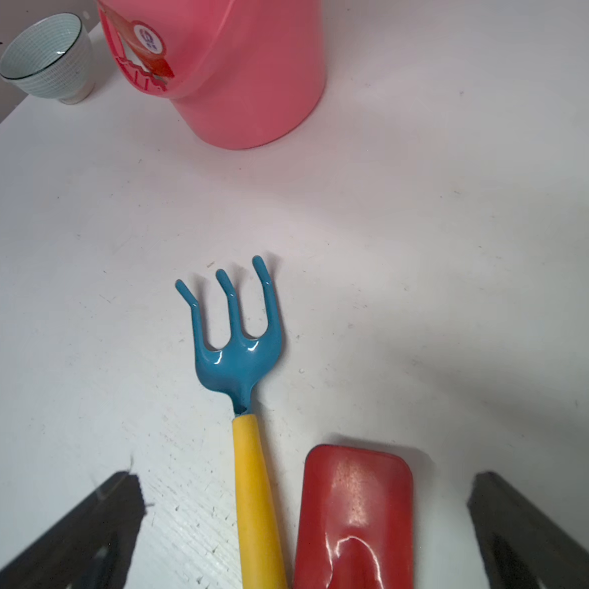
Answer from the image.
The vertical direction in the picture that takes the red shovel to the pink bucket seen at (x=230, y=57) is up.
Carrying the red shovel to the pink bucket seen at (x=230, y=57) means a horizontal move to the left in the frame.
